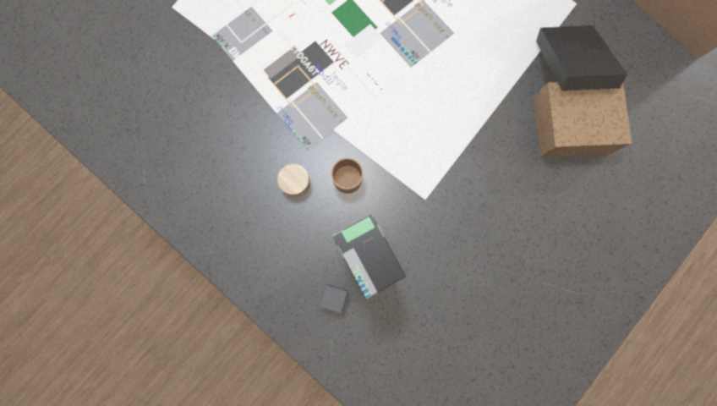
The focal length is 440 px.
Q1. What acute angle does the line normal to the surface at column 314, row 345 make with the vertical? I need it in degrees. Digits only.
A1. 0

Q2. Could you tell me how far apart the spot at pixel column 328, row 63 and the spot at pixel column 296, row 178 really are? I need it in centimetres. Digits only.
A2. 16.8

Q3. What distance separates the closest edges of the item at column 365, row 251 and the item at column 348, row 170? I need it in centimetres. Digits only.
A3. 5.2

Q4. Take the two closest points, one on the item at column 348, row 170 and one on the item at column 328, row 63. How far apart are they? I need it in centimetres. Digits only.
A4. 4.5

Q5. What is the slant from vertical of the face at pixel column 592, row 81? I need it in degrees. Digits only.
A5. 30

